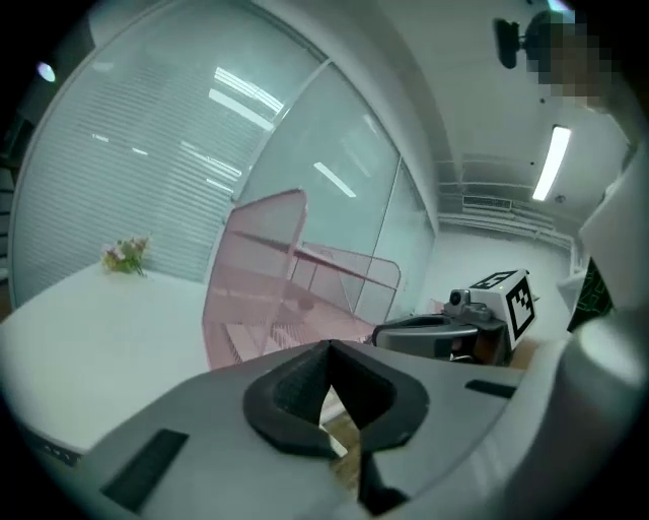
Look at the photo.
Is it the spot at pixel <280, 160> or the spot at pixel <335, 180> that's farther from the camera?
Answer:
the spot at pixel <335, 180>
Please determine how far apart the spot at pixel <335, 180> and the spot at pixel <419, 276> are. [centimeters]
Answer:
218.6 cm
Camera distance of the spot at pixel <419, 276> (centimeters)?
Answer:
228.6 cm
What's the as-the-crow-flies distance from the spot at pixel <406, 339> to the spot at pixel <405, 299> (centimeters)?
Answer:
223.3 cm
